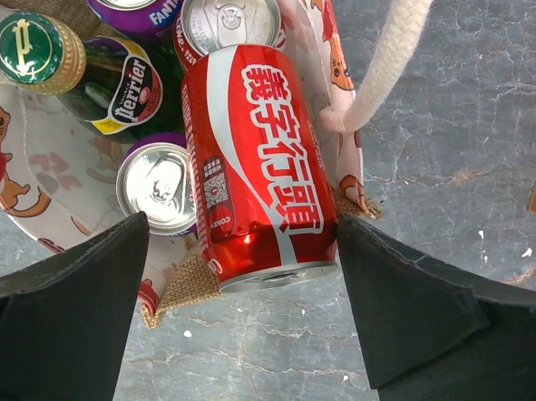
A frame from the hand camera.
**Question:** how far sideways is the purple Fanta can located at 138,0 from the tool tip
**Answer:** 56 mm to the left.

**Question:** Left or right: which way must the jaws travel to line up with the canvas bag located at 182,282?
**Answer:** Left.

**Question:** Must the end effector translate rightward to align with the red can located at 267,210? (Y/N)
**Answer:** Y.

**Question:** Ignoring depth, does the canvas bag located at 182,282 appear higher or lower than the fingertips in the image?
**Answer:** Lower.

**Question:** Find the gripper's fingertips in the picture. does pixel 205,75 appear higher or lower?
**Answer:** Higher.

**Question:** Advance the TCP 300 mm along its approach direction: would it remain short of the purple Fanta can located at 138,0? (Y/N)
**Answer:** N.

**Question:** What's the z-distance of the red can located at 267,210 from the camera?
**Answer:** Around 137 mm.

